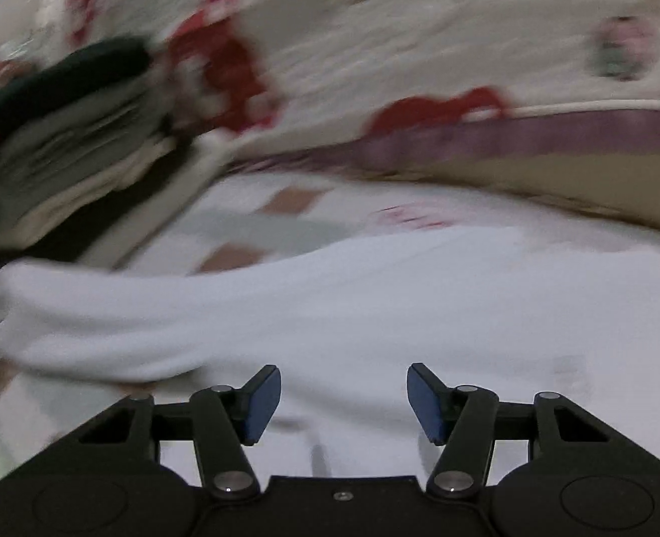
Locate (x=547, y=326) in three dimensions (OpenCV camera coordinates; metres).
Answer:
(0.158, 0.041, 0.234)

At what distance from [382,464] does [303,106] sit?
447mm

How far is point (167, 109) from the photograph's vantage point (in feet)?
1.46

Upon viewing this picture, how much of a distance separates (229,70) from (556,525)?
601 mm

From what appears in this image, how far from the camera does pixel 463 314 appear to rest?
253 mm

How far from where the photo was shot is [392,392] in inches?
8.45

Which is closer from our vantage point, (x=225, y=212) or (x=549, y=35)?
(x=549, y=35)

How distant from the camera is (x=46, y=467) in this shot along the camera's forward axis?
0.153 feet

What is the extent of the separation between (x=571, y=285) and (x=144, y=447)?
30.6 centimetres

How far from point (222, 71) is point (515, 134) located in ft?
1.40

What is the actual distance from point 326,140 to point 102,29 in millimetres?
603

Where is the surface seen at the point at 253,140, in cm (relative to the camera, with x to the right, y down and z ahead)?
(-12.3, -20.5, 56.2)

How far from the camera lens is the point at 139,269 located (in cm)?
39.0

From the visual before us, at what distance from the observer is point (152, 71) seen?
15.74 inches

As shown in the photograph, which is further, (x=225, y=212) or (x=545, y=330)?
(x=225, y=212)

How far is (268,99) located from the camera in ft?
1.64

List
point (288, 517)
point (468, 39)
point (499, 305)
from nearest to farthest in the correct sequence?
1. point (288, 517)
2. point (499, 305)
3. point (468, 39)

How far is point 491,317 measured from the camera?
0.812 ft

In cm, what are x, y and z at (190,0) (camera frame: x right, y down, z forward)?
(-21.8, -41.8, 43.3)

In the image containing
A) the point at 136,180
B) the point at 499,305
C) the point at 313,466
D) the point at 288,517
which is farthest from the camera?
the point at 136,180

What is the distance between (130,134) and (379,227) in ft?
1.09

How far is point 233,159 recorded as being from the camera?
0.58 metres

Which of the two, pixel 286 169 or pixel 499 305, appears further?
pixel 286 169
